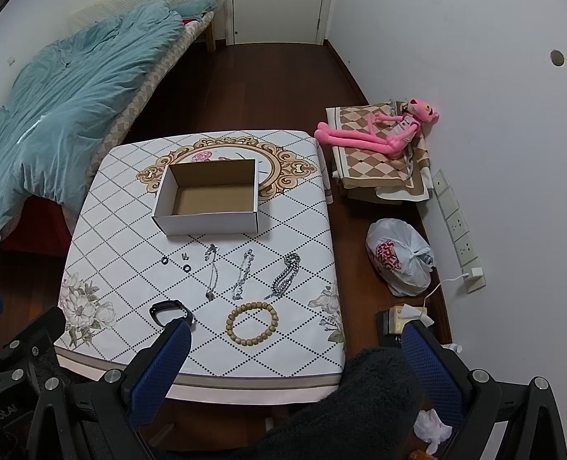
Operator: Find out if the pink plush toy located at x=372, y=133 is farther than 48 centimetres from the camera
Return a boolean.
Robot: true
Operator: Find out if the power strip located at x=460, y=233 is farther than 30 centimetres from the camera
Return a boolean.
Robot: true
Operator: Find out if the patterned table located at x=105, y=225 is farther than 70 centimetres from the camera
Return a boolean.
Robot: false
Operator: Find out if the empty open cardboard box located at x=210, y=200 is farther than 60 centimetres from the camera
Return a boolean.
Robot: false
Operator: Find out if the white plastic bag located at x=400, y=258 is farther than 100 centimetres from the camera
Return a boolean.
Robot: false
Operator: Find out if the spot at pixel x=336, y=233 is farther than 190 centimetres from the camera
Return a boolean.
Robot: false
